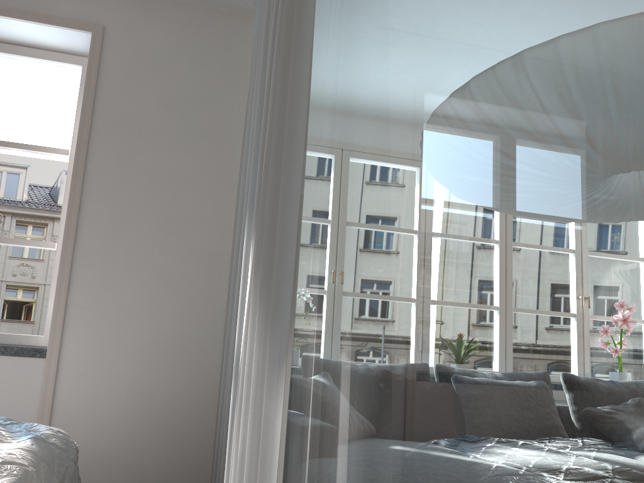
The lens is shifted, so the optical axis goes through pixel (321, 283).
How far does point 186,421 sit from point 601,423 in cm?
263

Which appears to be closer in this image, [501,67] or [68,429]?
[501,67]

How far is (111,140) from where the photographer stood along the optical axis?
2906 mm

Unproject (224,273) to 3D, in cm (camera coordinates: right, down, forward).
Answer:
(-52, -5, 293)

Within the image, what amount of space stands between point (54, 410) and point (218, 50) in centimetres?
209

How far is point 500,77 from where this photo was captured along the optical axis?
54cm

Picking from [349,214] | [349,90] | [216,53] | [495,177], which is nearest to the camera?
[495,177]

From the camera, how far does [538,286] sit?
45 cm

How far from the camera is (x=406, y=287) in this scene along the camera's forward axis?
73 centimetres

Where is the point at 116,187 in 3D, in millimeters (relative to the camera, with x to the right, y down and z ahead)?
(-1061, -494, 2875)

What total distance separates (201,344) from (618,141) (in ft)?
8.67

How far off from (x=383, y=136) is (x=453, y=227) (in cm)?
34

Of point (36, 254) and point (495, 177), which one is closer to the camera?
point (495, 177)

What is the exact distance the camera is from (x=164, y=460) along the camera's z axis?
8.95 feet

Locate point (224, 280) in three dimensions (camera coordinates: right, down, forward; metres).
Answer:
(-0.51, -0.02, 2.93)

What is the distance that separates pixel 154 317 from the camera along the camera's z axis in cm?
282

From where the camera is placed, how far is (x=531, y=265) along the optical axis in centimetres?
46

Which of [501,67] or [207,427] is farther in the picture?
[207,427]

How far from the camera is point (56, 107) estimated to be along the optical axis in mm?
28692

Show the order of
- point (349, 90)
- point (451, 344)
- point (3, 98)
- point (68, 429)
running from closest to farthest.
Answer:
1. point (451, 344)
2. point (349, 90)
3. point (68, 429)
4. point (3, 98)

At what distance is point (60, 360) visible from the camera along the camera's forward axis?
8.83ft

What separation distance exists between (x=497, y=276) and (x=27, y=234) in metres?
64.9

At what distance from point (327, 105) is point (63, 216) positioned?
2.17 m
